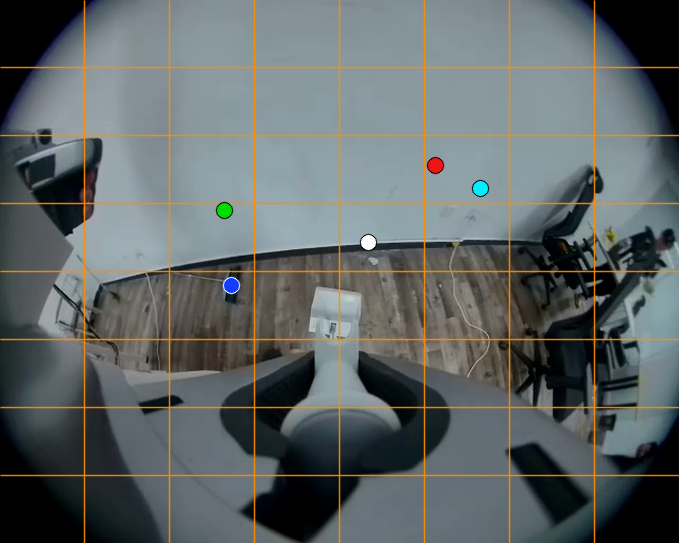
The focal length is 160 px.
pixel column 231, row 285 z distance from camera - 978 millimeters
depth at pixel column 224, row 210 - 672 millimeters
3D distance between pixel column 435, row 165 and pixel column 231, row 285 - 1348 millimeters
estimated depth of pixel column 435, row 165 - 567 millimeters
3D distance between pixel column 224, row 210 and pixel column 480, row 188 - 1347 millimeters
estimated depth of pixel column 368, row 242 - 1039 millimeters
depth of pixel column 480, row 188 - 648 millimeters
